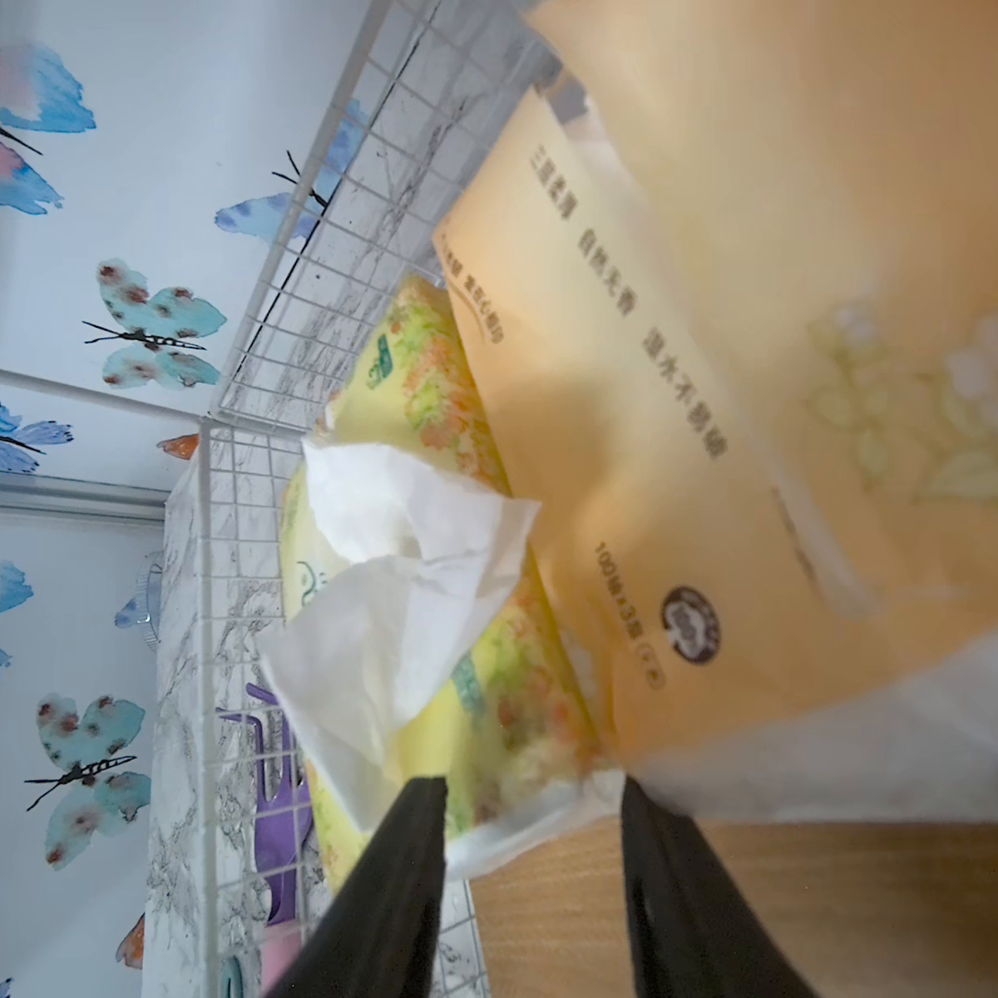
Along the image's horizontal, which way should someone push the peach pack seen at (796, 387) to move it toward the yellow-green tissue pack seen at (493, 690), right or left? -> Left.
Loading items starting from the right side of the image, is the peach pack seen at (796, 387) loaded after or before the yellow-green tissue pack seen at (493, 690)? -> Before.
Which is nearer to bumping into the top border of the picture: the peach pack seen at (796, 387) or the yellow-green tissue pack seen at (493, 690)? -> The peach pack.
